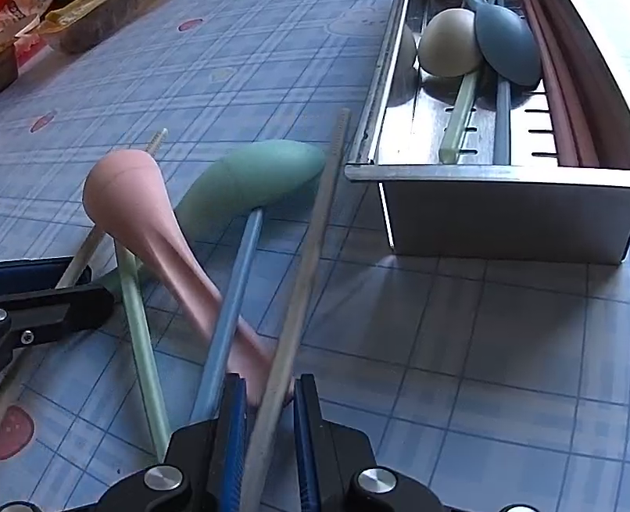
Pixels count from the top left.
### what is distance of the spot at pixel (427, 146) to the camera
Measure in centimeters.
19.8 centimeters.

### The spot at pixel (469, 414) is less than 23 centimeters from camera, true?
Yes.

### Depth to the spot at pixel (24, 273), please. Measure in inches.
6.7 inches.

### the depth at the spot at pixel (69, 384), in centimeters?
16.0 centimeters.

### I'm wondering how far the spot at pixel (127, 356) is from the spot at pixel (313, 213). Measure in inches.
3.5 inches.

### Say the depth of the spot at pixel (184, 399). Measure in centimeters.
14.6 centimeters.

